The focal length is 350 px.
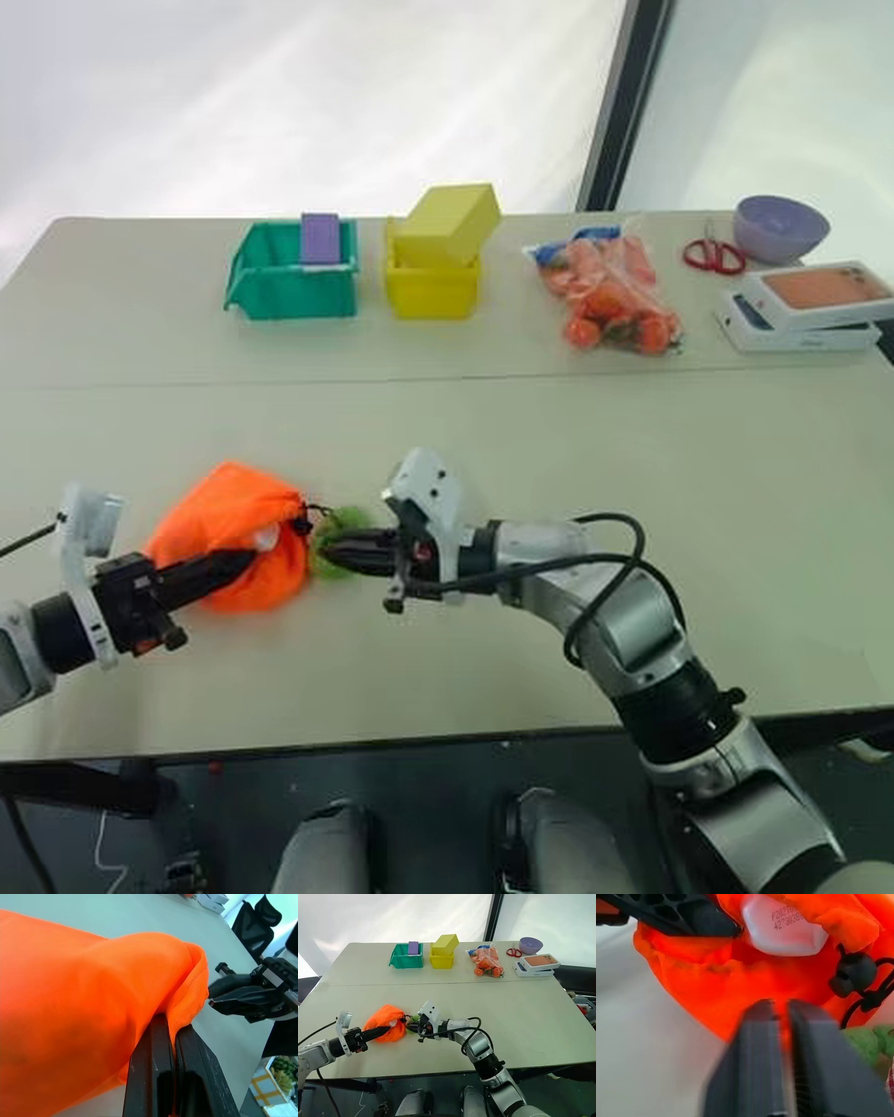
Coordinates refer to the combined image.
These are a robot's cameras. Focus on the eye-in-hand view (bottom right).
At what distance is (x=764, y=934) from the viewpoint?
138 mm

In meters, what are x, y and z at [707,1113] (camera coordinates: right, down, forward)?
(-0.007, 0.019, 0.062)

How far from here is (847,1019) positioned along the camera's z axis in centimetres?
15.8

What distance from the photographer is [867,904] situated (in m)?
0.14

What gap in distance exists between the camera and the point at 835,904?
118 millimetres

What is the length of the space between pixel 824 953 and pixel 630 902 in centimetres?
8.9

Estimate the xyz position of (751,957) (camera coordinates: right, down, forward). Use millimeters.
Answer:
(3, -22, 154)

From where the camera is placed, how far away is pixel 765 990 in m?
0.15

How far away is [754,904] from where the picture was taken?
0.437 ft

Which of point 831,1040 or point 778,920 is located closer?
point 831,1040

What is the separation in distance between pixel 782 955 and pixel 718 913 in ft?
0.11

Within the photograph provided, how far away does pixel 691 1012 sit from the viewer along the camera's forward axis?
0.16 metres

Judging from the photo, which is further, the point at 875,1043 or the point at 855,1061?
the point at 875,1043

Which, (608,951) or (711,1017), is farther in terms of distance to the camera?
(608,951)

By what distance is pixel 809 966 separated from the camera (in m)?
0.15

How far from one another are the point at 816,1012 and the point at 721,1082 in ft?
0.10

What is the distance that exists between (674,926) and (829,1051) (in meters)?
0.10

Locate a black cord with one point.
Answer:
(893,986)
